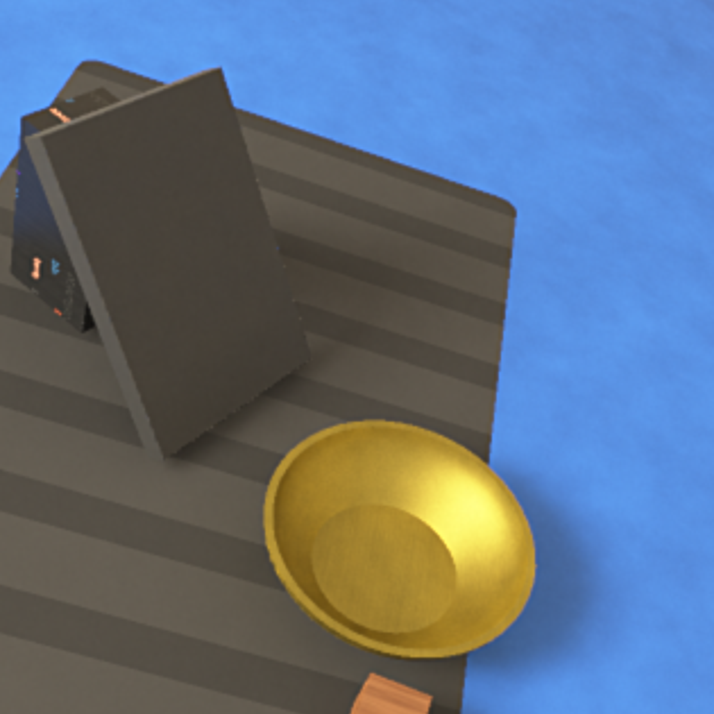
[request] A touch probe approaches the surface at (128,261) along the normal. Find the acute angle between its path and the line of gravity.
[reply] 52 deg.
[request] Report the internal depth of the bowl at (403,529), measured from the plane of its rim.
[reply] 3.2 centimetres.
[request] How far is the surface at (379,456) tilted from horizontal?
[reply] 51 deg.
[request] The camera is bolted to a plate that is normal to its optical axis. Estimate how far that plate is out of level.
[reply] 46 deg.
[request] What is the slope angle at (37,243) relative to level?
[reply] 90 deg.
